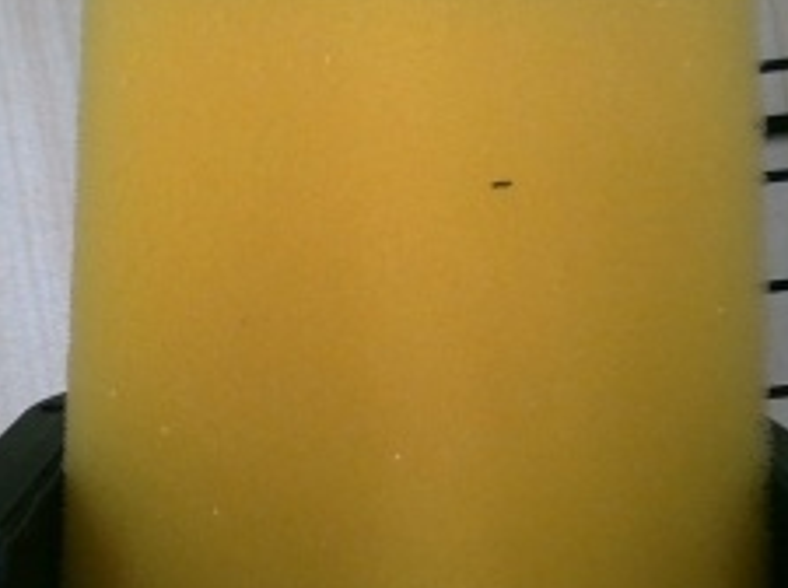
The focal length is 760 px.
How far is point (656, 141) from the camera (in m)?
0.063
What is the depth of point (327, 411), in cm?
6.2
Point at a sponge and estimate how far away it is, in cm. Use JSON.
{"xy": [408, 376], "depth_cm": 6.2}
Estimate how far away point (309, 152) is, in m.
0.063
